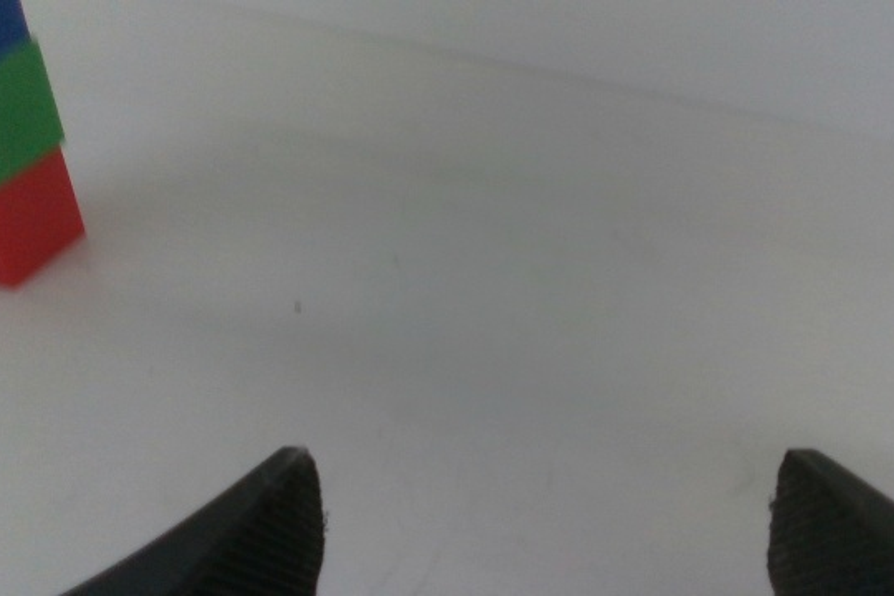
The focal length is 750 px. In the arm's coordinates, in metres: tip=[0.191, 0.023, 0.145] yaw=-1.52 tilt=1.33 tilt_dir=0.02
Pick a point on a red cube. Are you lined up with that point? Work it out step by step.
Red cube: at (30, 219)
Spot straight below the gripper: below the image
Error right in the image ≈ -0.217 m
Error up in the image ≈ 0.223 m
Image right, in the arm's axes = (cos(yaw), sin(yaw)) = (cos(-1.52), sin(-1.52)) = (0.051, -0.999)
Image up, in the arm's axes = (-sin(yaw), cos(yaw)) = (0.999, 0.051)
Move = error right × image right + error up × image up = -0.217 × (0.051, -0.999) + 0.223 × (0.999, 0.051) = (0.212, 0.228) m
Target = tip + move = (0.191, 0.023) + (0.212, 0.228) = (0.403, 0.251) m
Distance to move = √(0.212² + 0.228²) = 0.311 m
Lined up (within 0.02 m)? 0.311 ≥ 0.02, so no
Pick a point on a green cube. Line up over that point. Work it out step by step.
Green cube: at (15, 116)
Spot straight below the gripper: below the image
Error right in the image ≈ -0.213 m
Error up in the image ≈ 0.225 m
Image right, in the arm's axes = (cos(yaw), sin(yaw)) = (cos(-1.52), sin(-1.52)) = (0.051, -0.999)
Image up, in the arm's axes = (-sin(yaw), cos(yaw)) = (0.999, 0.051)
Move = error right × image right + error up × image up = -0.213 × (0.051, -0.999) + 0.225 × (0.999, 0.051) = (0.214, 0.224) m
Target = tip + move = (0.191, 0.023) + (0.214, 0.224) = (0.405, 0.247) m
Distance to move = √(0.214² + 0.224²) = 0.310 m
Lined up before moving (within 0.02 m)? 0.310 ≥ 0.02, so no
